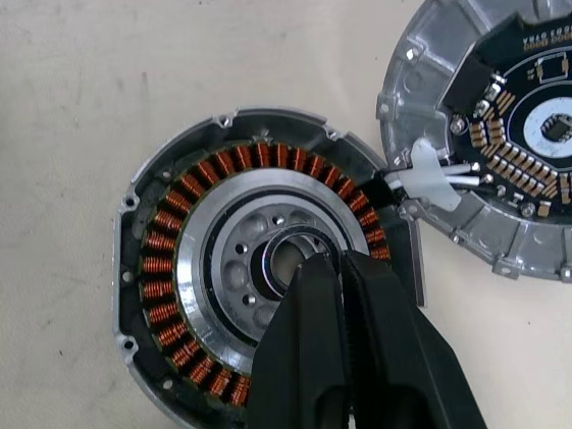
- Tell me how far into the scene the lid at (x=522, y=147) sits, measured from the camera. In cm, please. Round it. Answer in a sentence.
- The lid at (x=522, y=147) lies at roughly 11 cm from the camera.
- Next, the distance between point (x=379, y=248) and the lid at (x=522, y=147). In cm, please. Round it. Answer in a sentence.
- The Euclidean distance from point (x=379, y=248) to the lid at (x=522, y=147) measures 5 cm.
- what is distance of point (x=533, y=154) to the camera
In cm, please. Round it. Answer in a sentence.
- Along the camera's viewing axis, point (x=533, y=154) is 11 cm out.
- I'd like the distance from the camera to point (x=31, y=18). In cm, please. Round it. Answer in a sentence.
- The camera is separated from point (x=31, y=18) by 13 cm.
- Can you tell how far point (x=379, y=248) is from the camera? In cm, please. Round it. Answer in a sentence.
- Point (x=379, y=248) sits 13 cm from the camera.
